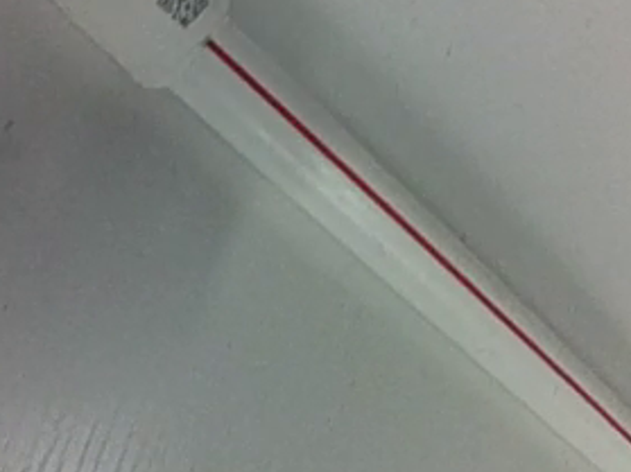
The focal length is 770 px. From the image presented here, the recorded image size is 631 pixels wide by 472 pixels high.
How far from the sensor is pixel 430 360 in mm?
254

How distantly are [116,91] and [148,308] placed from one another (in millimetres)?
62

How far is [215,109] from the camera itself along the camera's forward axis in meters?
0.220

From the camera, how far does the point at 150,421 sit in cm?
21.4

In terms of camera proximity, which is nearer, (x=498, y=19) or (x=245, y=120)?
(x=245, y=120)

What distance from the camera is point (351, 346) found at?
0.242 m

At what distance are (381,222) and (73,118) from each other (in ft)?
0.325

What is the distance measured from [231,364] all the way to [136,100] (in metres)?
0.082

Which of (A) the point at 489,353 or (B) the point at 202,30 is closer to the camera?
(B) the point at 202,30

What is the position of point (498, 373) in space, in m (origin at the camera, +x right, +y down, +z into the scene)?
(0.065, 0.049, 0.266)

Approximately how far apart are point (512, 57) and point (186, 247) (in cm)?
14.0

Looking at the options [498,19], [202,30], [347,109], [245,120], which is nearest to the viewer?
[202,30]

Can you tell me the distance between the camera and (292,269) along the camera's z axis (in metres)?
0.234

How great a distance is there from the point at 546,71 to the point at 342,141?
9.9 cm

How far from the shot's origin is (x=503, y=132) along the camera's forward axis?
0.270 m

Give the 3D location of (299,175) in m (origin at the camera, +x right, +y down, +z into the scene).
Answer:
(-0.005, -0.018, 0.232)

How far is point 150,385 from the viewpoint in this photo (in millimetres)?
214

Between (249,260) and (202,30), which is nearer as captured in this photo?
(202,30)

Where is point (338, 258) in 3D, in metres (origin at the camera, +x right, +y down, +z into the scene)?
(0.007, 0.007, 0.241)

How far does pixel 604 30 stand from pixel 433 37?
89 millimetres

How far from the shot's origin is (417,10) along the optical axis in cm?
25.6

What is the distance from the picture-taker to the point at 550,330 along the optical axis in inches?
10.74

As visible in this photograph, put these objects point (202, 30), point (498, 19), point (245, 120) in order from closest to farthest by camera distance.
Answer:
point (202, 30)
point (245, 120)
point (498, 19)
